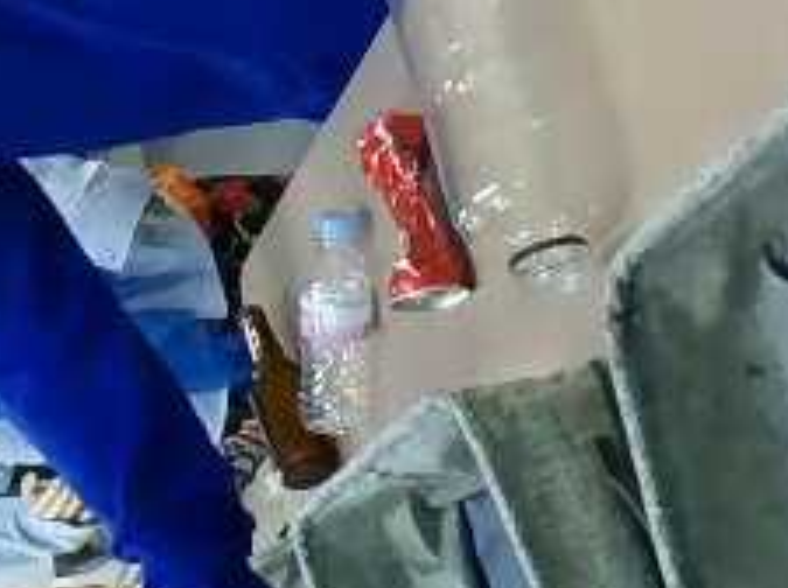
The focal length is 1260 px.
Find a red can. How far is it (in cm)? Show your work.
Pixel: (432, 274)
Edge pixels: (395, 113), (435, 305)
Apparent size = √((435 - 395)² + (305 - 113)²) = 196 px
True size ≈ 12.6 cm
Depth = focal length · true size / apparent size = 1260 · 12.6 / 196 = 81.0 cm
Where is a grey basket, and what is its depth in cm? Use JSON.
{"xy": [782, 334], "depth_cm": 49.6}
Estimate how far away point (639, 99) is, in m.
0.597
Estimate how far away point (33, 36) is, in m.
0.832
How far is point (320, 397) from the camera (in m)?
1.090
